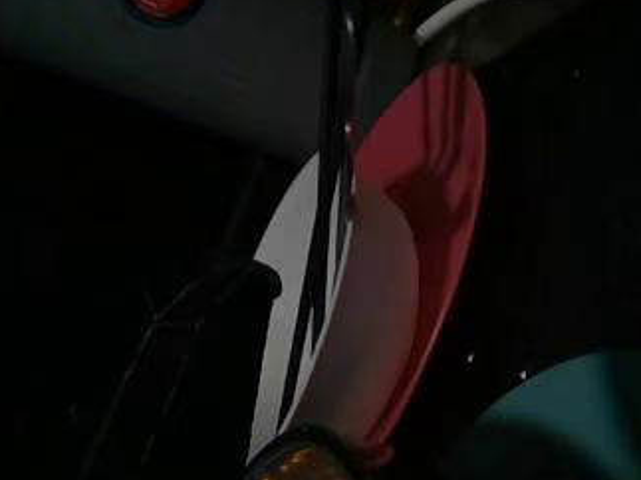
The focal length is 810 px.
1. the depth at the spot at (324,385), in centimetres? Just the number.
30.3
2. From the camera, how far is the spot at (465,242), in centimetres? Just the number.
30.0
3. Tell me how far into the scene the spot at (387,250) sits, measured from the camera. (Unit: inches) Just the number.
12.5
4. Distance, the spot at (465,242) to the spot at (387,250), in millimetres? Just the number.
33
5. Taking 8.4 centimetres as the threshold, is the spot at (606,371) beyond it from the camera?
Yes.
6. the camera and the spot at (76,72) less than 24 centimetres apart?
No.
